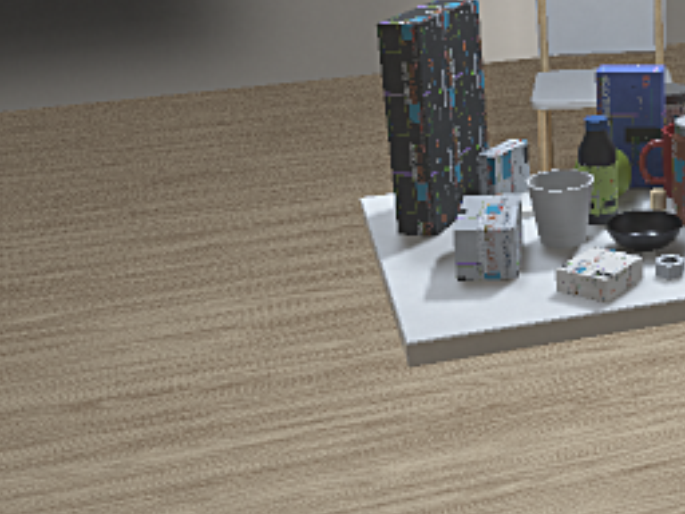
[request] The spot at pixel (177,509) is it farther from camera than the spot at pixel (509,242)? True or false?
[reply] True
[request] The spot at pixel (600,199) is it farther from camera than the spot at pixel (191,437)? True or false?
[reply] False
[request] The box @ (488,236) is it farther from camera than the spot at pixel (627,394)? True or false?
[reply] False
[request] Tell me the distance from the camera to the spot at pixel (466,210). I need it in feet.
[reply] Approximately 4.5 ft
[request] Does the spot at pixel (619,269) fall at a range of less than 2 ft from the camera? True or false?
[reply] False
